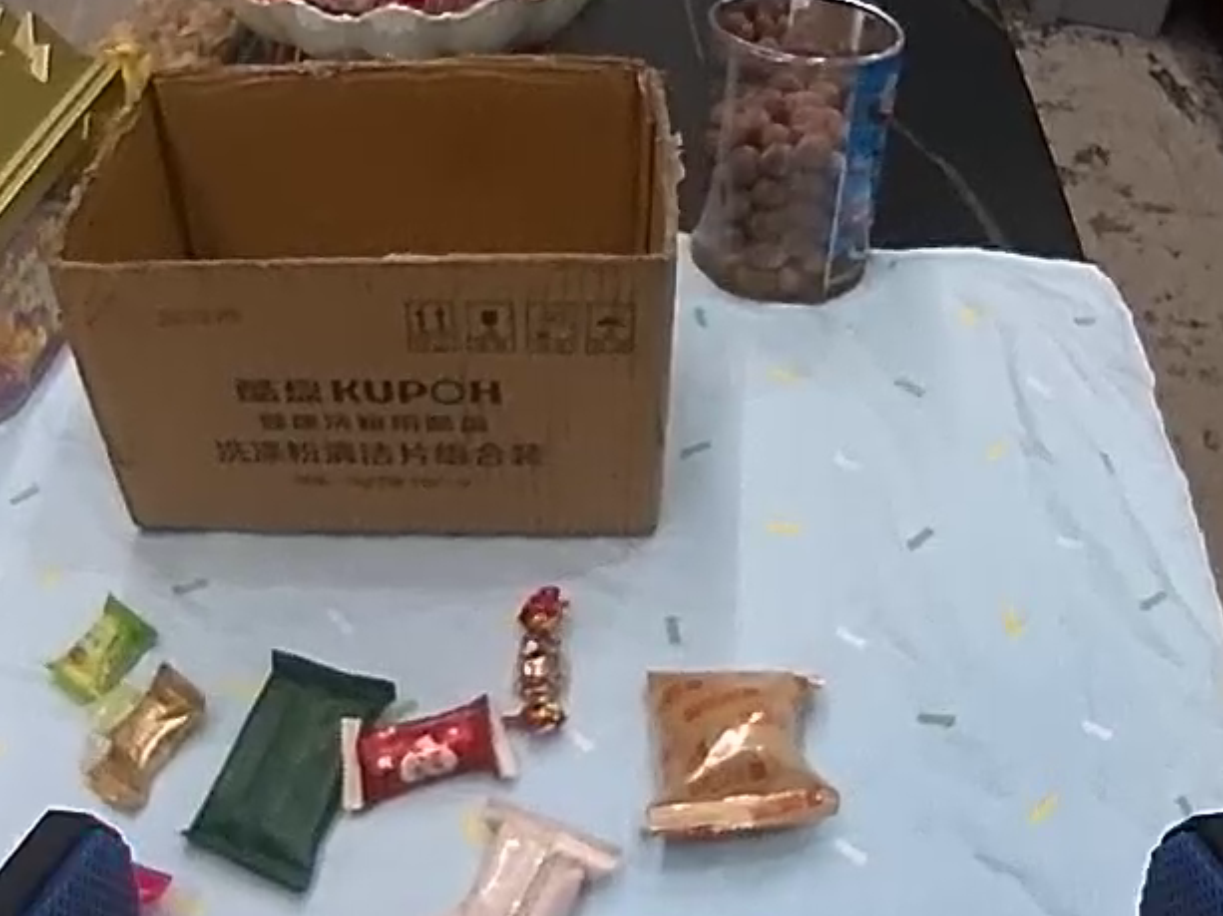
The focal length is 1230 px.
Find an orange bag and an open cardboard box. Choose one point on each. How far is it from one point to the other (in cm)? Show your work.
Orange bag: pixel (735, 753), depth: about 41.6 cm
Open cardboard box: pixel (386, 358), depth: about 44.6 cm
Difference in the image plane: about 18.7 cm
Depth difference = 44.6 - 41.6 = 3.0 cm
Straight-line distance = sqrt(difference in the image plane^2 + depth difference^2) = sqrt(18.7^2 + 3.0^2) = 18.9 cm
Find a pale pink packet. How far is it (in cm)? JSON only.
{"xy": [519, 889], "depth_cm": 39.0}
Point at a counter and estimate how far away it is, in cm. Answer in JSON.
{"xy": [1024, 477], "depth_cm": 55.8}
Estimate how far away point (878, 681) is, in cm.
47.9
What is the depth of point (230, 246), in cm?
57.9
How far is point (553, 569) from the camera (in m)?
0.516
